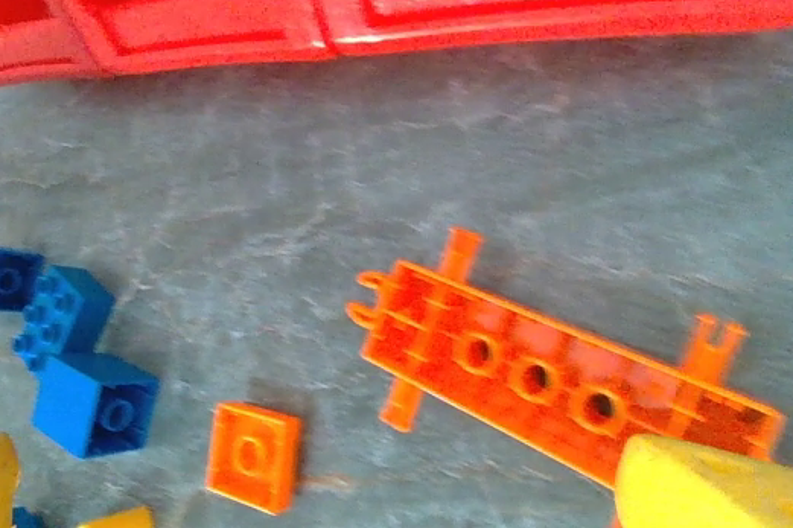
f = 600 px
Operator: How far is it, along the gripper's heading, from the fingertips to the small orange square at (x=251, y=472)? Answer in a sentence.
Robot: The forward distance from the fingertips along the approach axis to the small orange square at (x=251, y=472) is 0.083 meters.
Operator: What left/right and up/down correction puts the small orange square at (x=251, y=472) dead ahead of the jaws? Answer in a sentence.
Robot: Aligning the claw with the small orange square at (x=251, y=472) in the gripper frame takes 0.023 meters left and 0.092 meters down.
